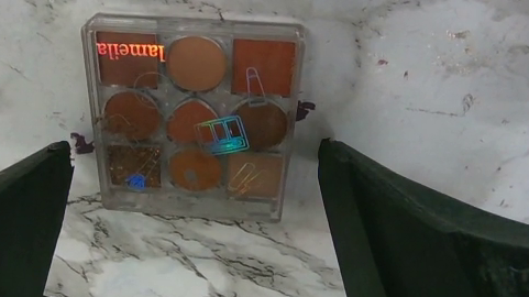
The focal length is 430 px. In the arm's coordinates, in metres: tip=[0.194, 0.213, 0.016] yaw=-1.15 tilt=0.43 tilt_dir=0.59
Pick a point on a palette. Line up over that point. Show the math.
Palette: pixel (194, 97)
Going straight down, the gripper lands at: (196, 151)
Offset right in the image ~ 0.000 m
Offset up in the image ~ 0.021 m
Image right, in the arm's axes = (cos(yaw), sin(yaw)) = (cos(-1.15), sin(-1.15)) = (0.408, -0.913)
Image up, in the arm's axes = (-sin(yaw), cos(yaw)) = (0.913, 0.408)
Move = offset right * image right + offset up * image up = 0.000 * (0.408, -0.913) + 0.021 * (0.913, 0.408) = (0.019, 0.009) m
Target = tip + move = (0.194, 0.213) + (0.019, 0.009) = (0.213, 0.222) m
Distance to move = sqrt(0.019**2 + 0.009**2) = 0.021 m
Lined up to begin with (within 0.02 m)? 0.021 >= 0.02, so no
